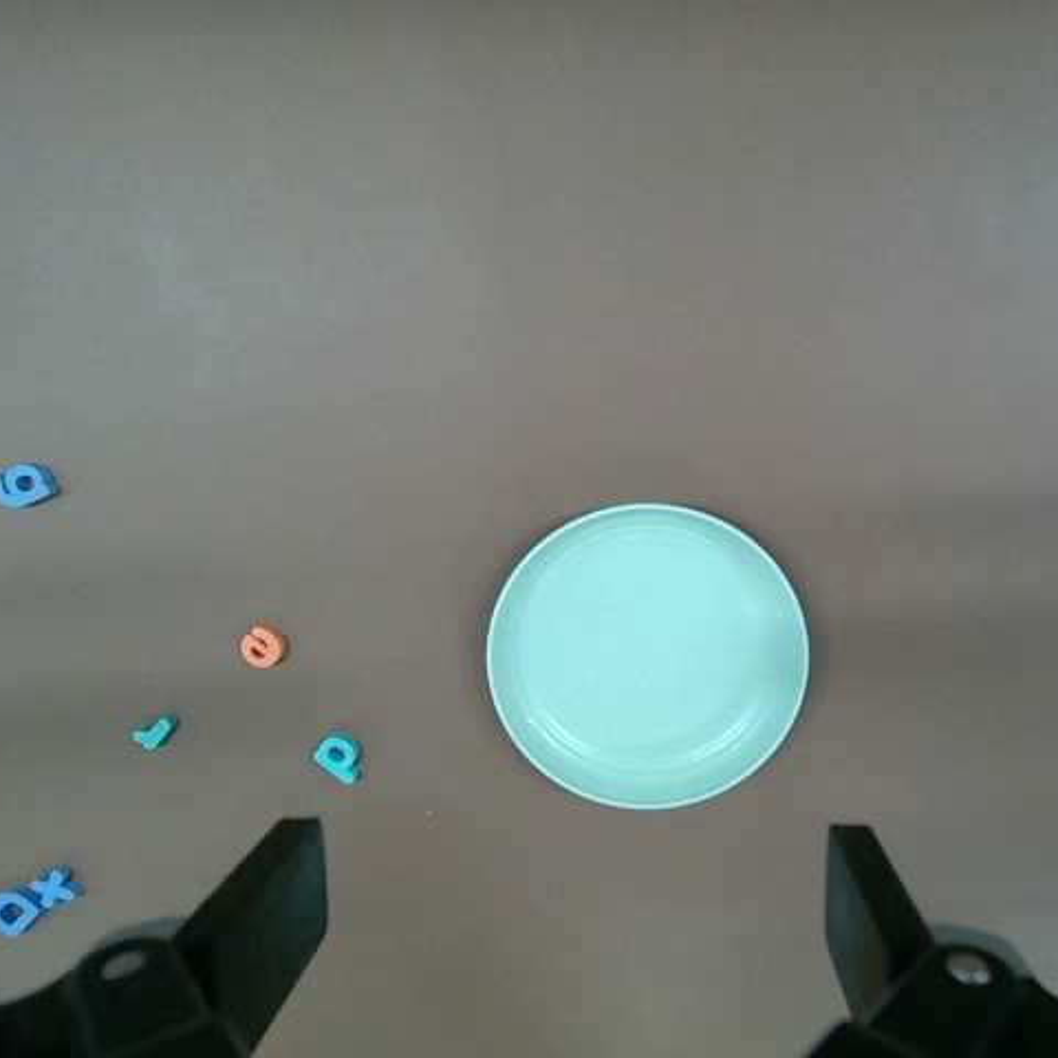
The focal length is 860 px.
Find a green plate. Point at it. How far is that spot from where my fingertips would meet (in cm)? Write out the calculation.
Where the fingertips would meet: at (584, 843), depth ~ 16.4 cm
Green plate: at (646, 657), depth ~ 54.8 cm
Forward = object depth - fingertip depth = 54.8 - 16.4 = 38.4 cm
Right of the fingertips ~ 1.5 cm
Down from the fingertips ~ 2.1 cm
Distance = sqrt(forward**2 + right**2 + down**2) = sqrt(38.4**2 + 1.5**2 + 2.1**2) = 38.5 cm
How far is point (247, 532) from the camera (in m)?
0.54
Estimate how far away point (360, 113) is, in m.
0.49
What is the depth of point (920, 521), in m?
0.53
